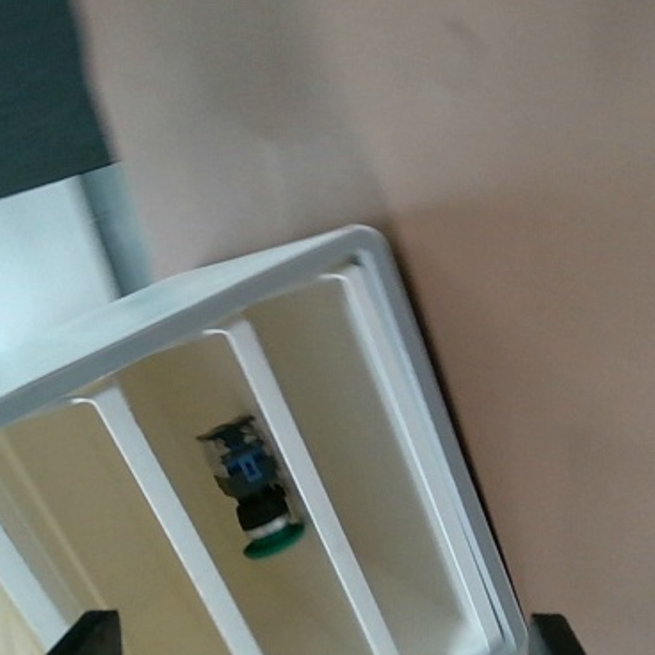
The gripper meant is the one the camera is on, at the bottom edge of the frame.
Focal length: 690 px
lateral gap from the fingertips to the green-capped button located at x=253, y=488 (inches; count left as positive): 2
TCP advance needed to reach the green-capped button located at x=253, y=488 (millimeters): 224
